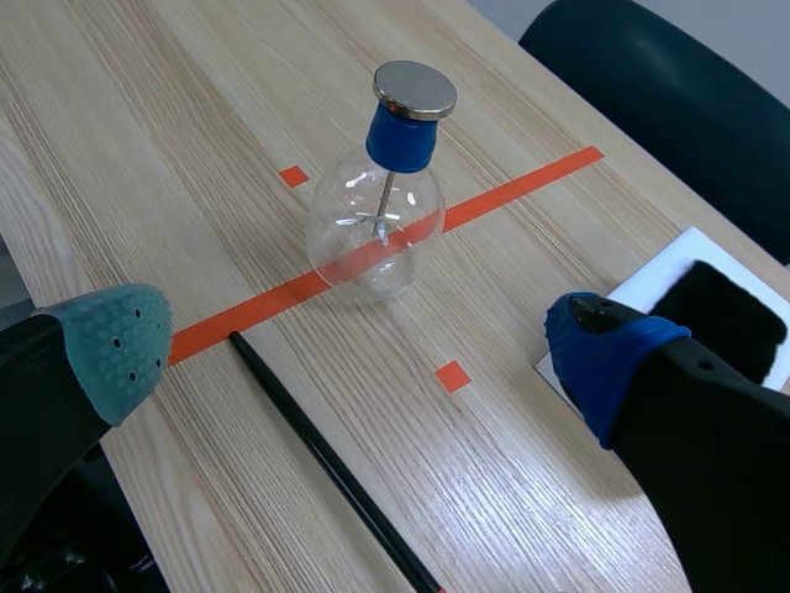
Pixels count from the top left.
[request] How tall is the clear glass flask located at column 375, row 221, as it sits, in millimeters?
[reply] ~155 millimetres.
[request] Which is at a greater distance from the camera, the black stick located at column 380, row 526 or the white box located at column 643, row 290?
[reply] The white box.
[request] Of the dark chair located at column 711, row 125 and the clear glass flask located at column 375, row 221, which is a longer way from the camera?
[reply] The dark chair.
